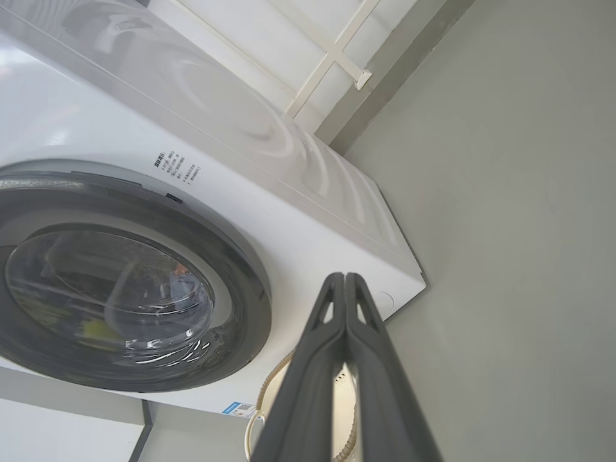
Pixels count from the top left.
<question>How much distance separates the camera from point column 86, row 25 (cm)? No need to be exact.</question>
<answer>39</answer>
<question>How far does the camera sit from point column 529, row 217 (cm)? No need to be exact.</question>
<answer>44</answer>
<question>Is point column 500, row 409 less than 20 cm away from where the picture was taken?</question>
<answer>no</answer>
<question>Would you say point column 558, row 18 or point column 340, row 111 is farther from the camera?</question>
<answer>point column 340, row 111</answer>
<question>I want to know how far point column 156, row 104 is from the camera. Give it in cm. No need to be exact.</question>
<answer>37</answer>
